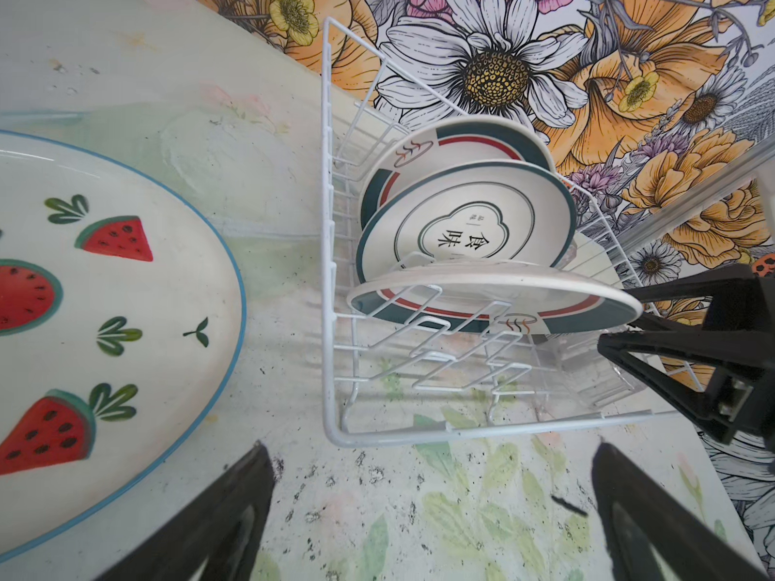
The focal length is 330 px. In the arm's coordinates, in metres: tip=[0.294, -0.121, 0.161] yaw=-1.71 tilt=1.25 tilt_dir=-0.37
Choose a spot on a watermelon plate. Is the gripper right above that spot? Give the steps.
Watermelon plate: at (82, 300)
Spot straight below the gripper: (280, 527)
Gap right in the image ≈ -0.133 m
Gap up in the image ≈ 0.087 m
Image right, in the arm's axes = (cos(yaw), sin(yaw)) = (cos(-1.71), sin(-1.71)) = (-0.139, -0.990)
Image up, in the arm's axes = (-sin(yaw), cos(yaw)) = (0.990, -0.139)
Move = gap right × image right + gap up × image up = -0.133 × (-0.139, -0.990) + 0.087 × (0.990, -0.139) = (0.105, 0.120) m
Target = tip + move = (0.294, -0.121) + (0.105, 0.120) = (0.399, -0.001) m
Distance to move = √(0.105² + 0.120²) = 0.159 m
Lined up (within 0.02 m)? 0.159 ≥ 0.02, so no
